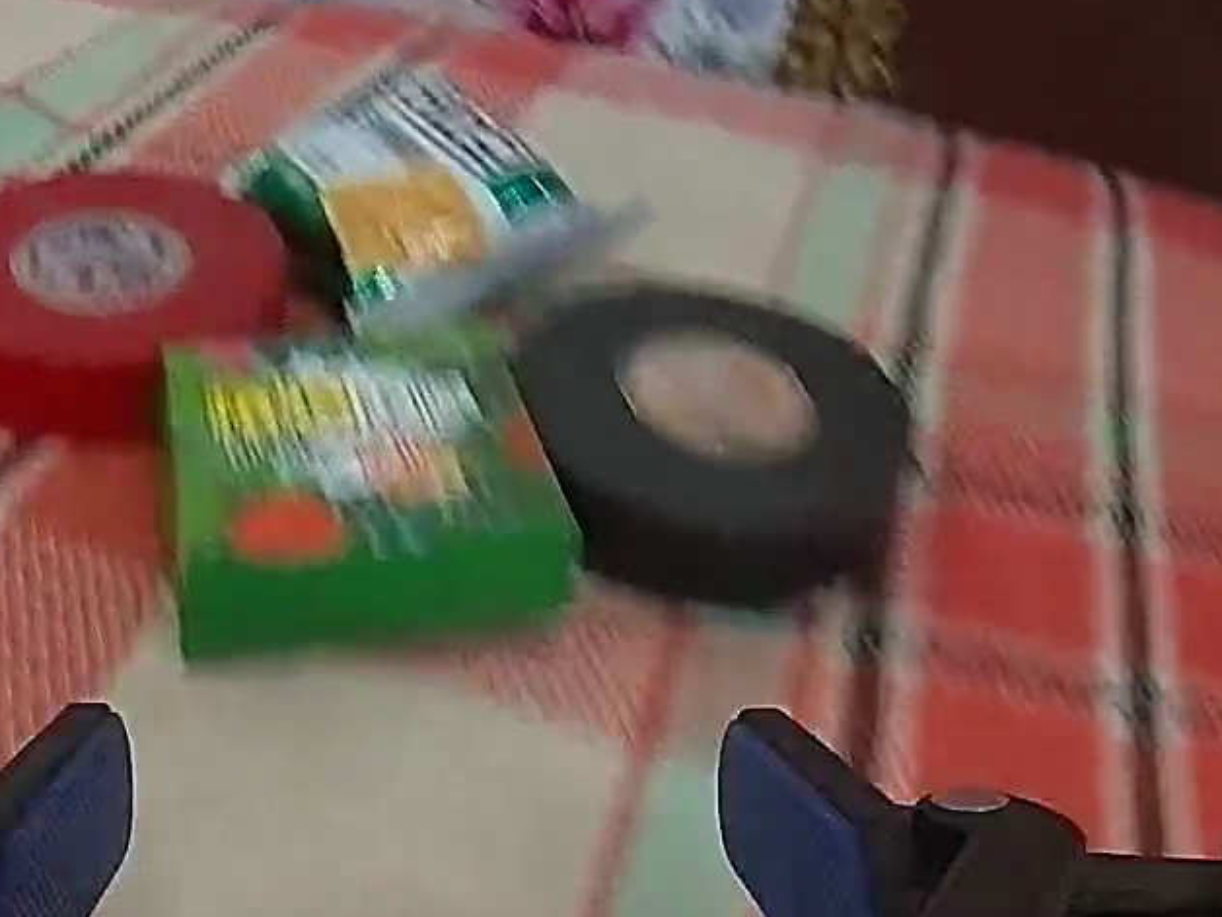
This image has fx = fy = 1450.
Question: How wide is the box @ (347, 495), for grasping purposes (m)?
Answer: Maybe 0.059 m.

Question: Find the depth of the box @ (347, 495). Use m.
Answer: 0.219 m.

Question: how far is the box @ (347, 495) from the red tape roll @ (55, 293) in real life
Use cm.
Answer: My estimate is 8.4 cm.

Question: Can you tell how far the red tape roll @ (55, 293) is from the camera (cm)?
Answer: The depth is 26.7 cm.

